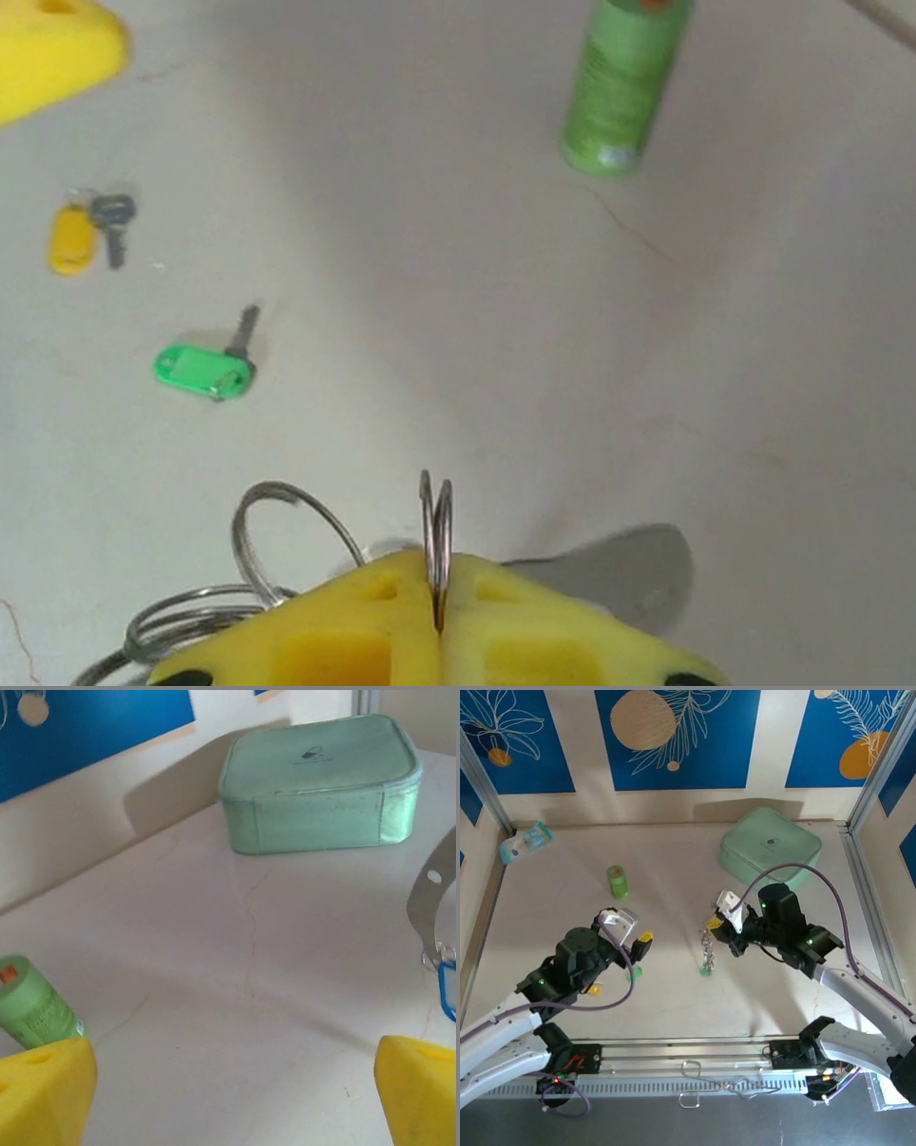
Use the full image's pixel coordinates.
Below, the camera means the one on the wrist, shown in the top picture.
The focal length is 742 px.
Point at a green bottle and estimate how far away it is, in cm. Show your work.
Position in the image: (627, 72)
Edges: (580, 58), (665, 80)
Size in the image = sqrt((665 - 580)^2 + (80 - 58)^2) = 88 px
Real size: about 4.6 cm
Depth = focal length * real size / size in the image = 742 * 4.6 / 88 = 38.8 cm
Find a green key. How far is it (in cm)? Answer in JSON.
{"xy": [204, 371], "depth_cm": 35.2}
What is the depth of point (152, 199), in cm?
42.1
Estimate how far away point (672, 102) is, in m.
0.49
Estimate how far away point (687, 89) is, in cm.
49.5
